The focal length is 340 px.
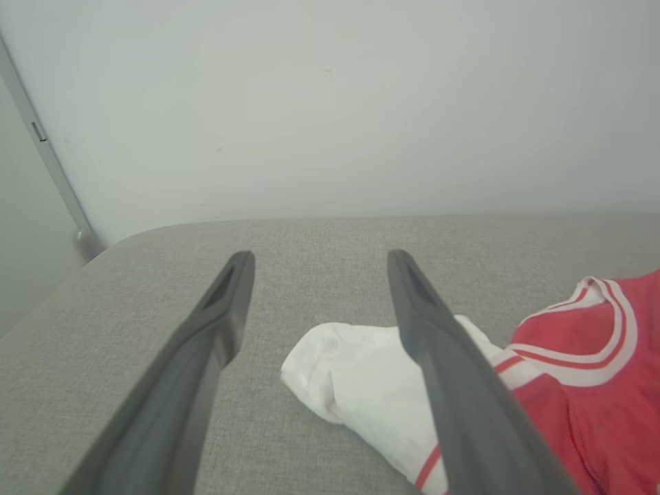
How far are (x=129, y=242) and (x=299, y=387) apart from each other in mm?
362

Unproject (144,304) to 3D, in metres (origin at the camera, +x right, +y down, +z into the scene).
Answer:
(-0.177, 0.055, 0.321)

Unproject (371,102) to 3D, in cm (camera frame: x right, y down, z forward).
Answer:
(6.6, -23.0, 52.0)

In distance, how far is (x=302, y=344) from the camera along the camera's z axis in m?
0.208

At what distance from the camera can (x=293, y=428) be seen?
0.203 meters

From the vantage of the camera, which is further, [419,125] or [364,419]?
[419,125]

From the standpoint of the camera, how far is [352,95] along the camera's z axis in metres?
0.517

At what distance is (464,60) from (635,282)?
1.282ft

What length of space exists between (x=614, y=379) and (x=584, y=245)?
16.5cm

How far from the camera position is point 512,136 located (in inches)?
20.81

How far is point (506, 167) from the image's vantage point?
0.557 m

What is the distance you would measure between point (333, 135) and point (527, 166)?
33.2 centimetres

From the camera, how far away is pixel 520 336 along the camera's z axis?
0.686 ft

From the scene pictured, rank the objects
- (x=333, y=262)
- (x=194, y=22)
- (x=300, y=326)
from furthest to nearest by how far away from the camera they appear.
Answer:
(x=194, y=22)
(x=333, y=262)
(x=300, y=326)

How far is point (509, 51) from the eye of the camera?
46.4cm

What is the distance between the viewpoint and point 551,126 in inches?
20.24

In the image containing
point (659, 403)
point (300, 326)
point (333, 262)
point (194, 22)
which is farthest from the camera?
point (194, 22)

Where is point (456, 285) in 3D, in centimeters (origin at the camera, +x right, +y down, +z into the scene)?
(10.8, 3.2, 28.4)

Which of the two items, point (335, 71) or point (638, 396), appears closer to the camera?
point (638, 396)

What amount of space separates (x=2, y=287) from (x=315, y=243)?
569 millimetres

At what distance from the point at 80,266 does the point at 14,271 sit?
133 mm

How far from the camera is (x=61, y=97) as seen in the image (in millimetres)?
561

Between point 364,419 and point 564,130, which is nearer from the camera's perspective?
point 364,419
